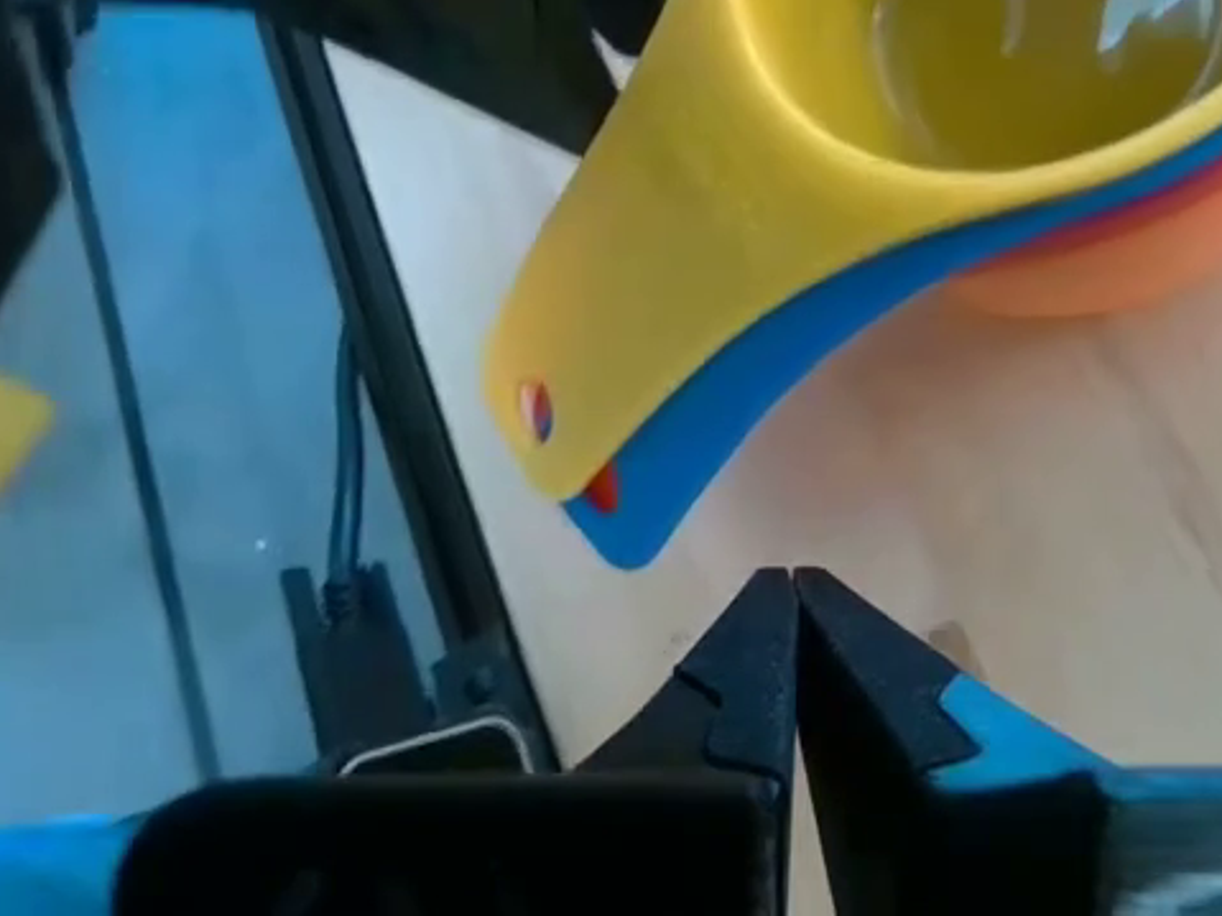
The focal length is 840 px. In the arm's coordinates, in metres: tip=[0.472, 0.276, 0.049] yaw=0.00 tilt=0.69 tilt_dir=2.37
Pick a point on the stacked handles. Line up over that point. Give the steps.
Stacked handles: pixel (590, 470)
Spot straight below the gripper: (921, 586)
Offset right in the picture ≈ -0.032 m
Offset up in the picture ≈ 0.018 m
Picture right, in the arm's axes = (cos(yaw), sin(yaw)) = (cos(0.00), sin(0.00)) = (1.000, 0.000)
Picture up, in the arm's axes = (-sin(yaw), cos(yaw)) = (0.000, 1.000)
Move = offset right * picture right + offset up * picture up = -0.032 * (1.000, 0.000) + 0.018 * (0.000, 1.000) = (-0.032, 0.018) m
New position = tip + move = (0.472, 0.276) + (-0.032, 0.018) = (0.440, 0.294) m
Length of the move = sqrt((-0.032)^2 + 0.018^2) = 0.037 m
Lined up before moving (within 0.02 m)? 0.037 >= 0.02, so no
